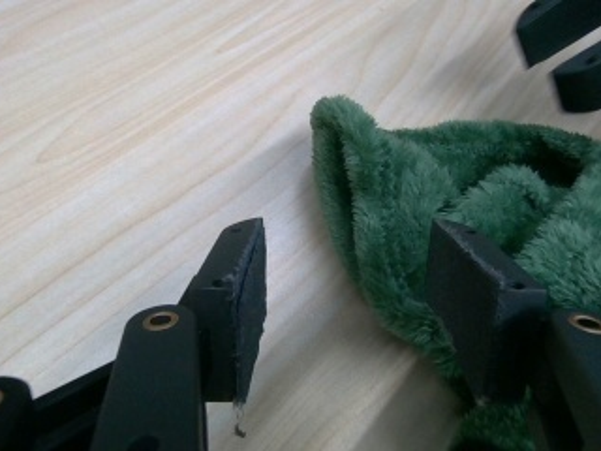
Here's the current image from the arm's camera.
* **distant one of the spot at pixel [370, 279], the spot at pixel [494, 250]:** spot at pixel [370, 279]
* **true distance the spot at pixel [410, 83] to the spot at pixel [541, 324] (cm):** 17.3
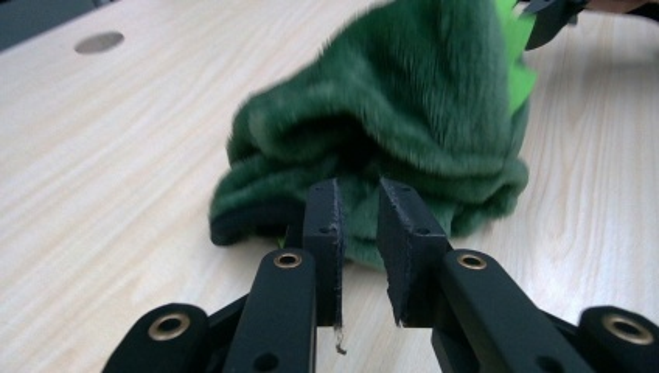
* **distant one of the spot at pixel [407, 289], the spot at pixel [333, 154]:** spot at pixel [333, 154]
* **true distance the spot at pixel [333, 154] to the spot at pixel [568, 44] (cm):** 28.6
